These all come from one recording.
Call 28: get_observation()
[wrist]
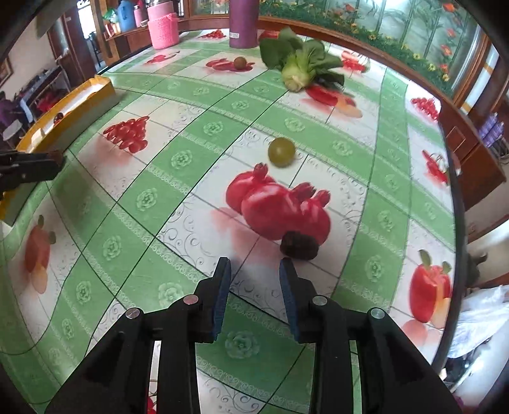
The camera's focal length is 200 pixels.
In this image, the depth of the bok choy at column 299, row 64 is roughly 20.6 cm.
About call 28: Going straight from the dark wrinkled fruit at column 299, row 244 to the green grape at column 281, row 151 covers 7.6 cm.
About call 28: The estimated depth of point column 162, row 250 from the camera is 13.2 cm.
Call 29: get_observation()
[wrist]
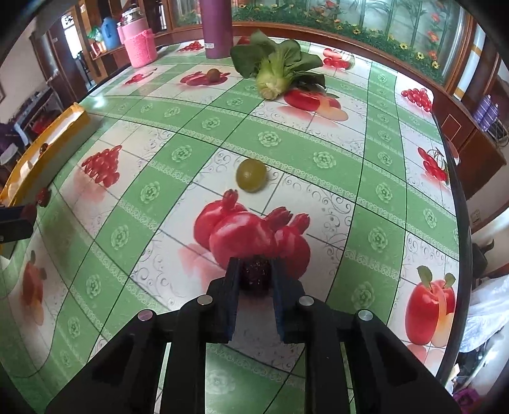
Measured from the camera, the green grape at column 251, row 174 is 14.2 cm away.
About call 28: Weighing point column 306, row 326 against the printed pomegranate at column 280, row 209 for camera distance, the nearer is point column 306, row 326.
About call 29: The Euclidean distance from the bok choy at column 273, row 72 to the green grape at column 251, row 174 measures 16.0 cm.
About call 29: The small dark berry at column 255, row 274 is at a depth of 11.6 cm.
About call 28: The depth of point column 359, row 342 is 6.1 cm.
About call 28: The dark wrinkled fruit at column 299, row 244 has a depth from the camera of 13.2 cm.
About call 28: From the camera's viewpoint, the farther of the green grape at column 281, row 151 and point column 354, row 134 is point column 354, row 134.
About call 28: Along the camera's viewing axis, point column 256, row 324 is 11.4 cm out.
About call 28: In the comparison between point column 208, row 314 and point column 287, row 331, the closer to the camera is point column 208, row 314.
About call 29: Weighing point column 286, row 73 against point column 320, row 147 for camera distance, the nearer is point column 320, row 147.
